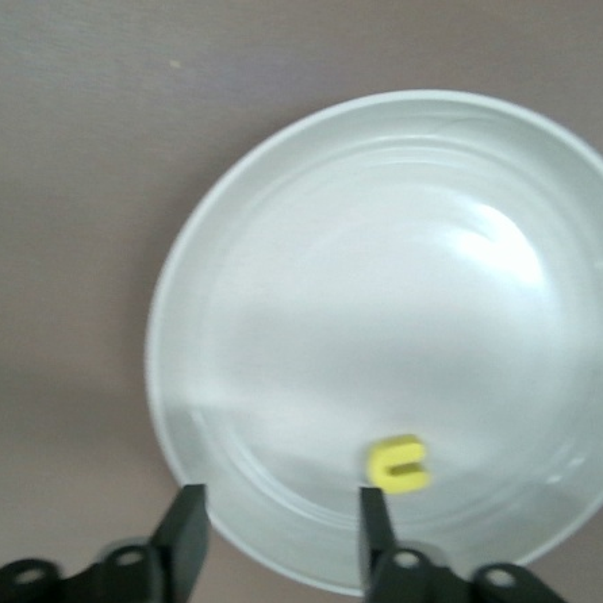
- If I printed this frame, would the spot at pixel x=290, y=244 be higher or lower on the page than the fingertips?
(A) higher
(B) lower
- (A)
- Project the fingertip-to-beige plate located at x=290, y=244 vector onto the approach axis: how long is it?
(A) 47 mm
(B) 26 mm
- (A)
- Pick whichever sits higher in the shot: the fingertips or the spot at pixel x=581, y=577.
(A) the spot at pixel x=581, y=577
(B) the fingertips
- (B)
